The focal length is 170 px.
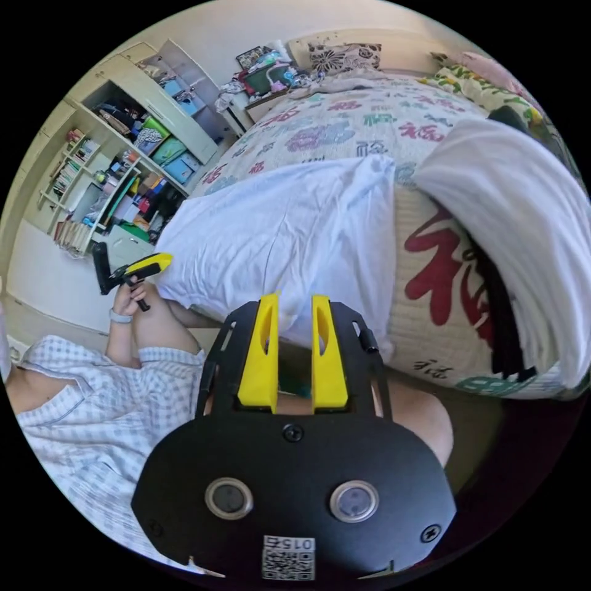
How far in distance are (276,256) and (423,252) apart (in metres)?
0.18

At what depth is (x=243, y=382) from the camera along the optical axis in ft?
0.21

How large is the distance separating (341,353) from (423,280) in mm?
136

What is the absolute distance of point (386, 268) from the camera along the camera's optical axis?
16.5 centimetres

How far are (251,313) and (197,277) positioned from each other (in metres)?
0.25

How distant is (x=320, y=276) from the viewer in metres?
0.20

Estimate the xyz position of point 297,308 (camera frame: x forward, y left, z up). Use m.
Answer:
(0.195, -0.001, -0.011)

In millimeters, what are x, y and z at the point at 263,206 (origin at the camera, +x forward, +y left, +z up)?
(273, 56, 159)

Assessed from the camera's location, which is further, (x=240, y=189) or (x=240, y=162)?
(x=240, y=162)

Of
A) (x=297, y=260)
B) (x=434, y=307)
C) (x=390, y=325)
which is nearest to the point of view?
(x=434, y=307)

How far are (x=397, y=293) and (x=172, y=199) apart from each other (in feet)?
7.25

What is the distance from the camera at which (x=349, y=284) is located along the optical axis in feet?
0.60

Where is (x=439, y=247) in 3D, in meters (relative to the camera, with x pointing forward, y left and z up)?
(0.144, -0.155, 0.054)

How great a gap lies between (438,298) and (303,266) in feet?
0.50

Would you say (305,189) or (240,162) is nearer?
(305,189)

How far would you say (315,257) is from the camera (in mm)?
204

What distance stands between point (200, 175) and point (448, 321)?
8.342 feet

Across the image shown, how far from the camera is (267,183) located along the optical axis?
30.0 cm

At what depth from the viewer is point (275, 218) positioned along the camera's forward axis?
24.8 cm

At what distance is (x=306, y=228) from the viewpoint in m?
0.22

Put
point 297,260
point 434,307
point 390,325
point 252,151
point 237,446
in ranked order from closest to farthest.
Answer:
point 237,446 → point 434,307 → point 390,325 → point 297,260 → point 252,151

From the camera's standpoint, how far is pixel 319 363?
0.07 meters

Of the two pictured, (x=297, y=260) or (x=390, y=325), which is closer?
(x=390, y=325)
